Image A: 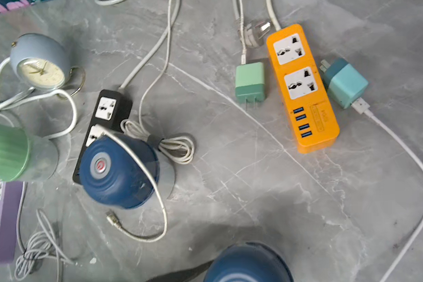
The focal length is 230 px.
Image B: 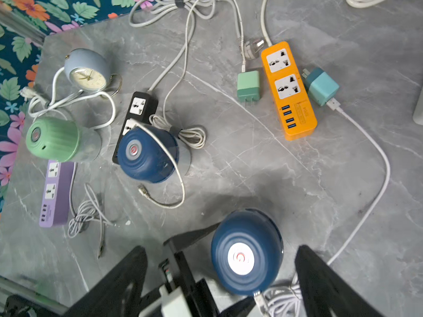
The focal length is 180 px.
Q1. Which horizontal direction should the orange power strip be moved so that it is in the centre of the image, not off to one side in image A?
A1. left

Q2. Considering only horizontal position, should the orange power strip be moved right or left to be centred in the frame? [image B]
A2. left

